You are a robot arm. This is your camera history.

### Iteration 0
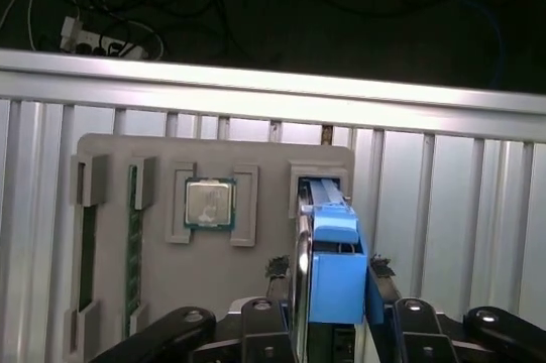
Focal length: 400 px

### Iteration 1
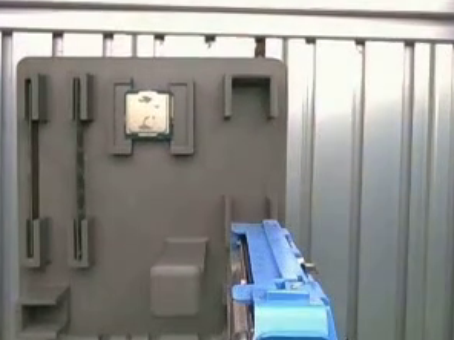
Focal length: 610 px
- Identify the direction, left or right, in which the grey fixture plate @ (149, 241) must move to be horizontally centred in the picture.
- Right.
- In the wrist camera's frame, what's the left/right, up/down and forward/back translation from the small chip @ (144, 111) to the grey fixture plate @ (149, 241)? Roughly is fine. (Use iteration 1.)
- Right: 0 inches / down: 4 inches / forward: 1 inch.
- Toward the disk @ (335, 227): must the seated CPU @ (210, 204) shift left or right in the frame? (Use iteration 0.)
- Right.
